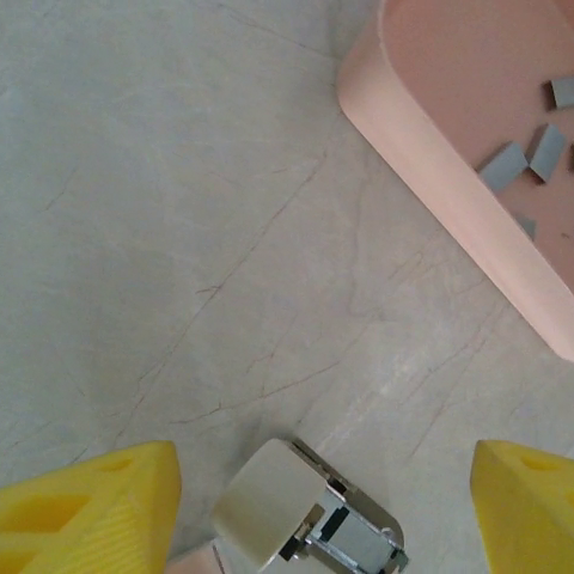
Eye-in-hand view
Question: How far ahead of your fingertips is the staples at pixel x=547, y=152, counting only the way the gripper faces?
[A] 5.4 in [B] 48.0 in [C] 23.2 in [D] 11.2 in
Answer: [A] 5.4 in

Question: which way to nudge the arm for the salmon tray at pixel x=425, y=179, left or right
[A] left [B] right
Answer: [B] right

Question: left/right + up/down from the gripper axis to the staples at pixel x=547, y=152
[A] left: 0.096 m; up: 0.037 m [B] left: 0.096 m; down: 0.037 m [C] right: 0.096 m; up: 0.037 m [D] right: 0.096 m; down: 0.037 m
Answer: [C] right: 0.096 m; up: 0.037 m

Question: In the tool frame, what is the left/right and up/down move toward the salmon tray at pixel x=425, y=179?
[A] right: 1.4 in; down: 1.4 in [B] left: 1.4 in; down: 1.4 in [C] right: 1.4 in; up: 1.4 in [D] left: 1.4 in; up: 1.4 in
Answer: [C] right: 1.4 in; up: 1.4 in

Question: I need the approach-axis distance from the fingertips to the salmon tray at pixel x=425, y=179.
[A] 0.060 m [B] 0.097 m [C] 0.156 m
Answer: [B] 0.097 m

